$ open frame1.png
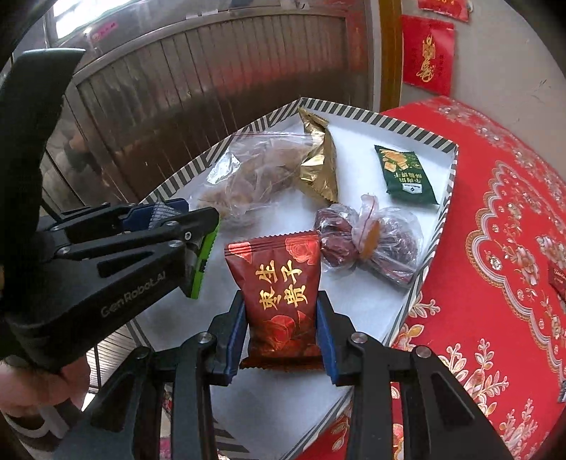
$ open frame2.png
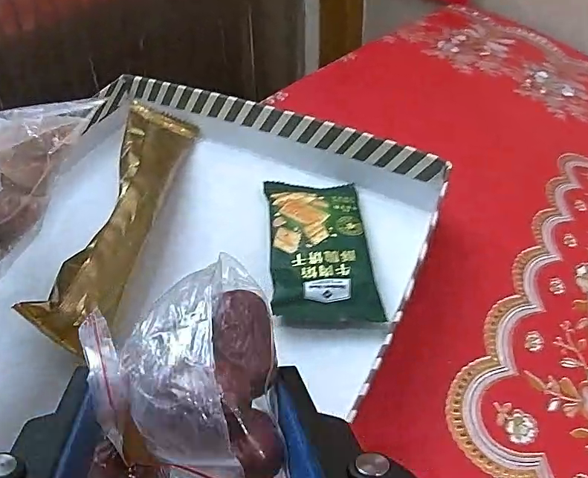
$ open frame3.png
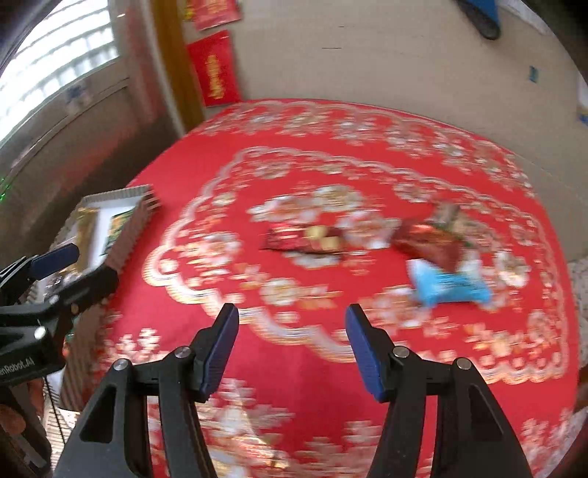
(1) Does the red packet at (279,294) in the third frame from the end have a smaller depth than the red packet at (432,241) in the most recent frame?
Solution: Yes.
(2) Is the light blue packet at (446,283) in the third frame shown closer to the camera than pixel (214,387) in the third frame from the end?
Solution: No.
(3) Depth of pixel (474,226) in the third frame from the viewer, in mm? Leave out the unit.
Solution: 222
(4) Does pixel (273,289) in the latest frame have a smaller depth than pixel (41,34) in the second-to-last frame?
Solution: Yes.
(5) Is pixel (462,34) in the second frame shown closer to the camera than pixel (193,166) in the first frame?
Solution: No.
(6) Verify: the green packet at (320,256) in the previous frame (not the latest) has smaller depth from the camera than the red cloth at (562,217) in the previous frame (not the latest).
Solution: Yes.
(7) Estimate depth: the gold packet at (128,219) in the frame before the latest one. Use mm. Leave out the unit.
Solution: 199
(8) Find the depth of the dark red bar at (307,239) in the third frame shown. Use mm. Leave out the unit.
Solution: 221
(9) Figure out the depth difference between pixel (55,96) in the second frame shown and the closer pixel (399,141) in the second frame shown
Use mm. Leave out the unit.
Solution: 92
